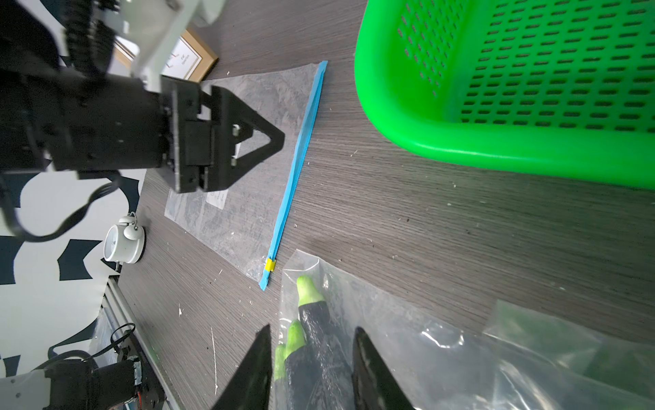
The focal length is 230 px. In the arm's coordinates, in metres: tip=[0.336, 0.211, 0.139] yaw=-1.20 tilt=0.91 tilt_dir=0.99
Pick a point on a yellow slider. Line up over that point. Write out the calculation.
Yellow slider: pixel (270, 264)
Spot straight below the gripper: (316, 337)
Offset right in the picture ~ -0.149 m
Offset up in the picture ~ 0.029 m
Picture right, in the arm's axes = (cos(yaw), sin(yaw)) = (cos(-1.20), sin(-1.20)) = (0.362, -0.932)
Picture up, in the arm's axes = (-sin(yaw), cos(yaw)) = (0.932, 0.362)
Move = offset right * picture right + offset up * picture up = -0.149 * (0.362, -0.932) + 0.029 * (0.932, 0.362) = (-0.027, 0.149) m
New position = tip + move = (0.336, 0.211) + (-0.027, 0.149) = (0.309, 0.360) m
Distance to move = sqrt((-0.027)**2 + 0.149**2) = 0.151 m
Lined up to begin with (within 0.02 m)? 0.151 >= 0.02, so no
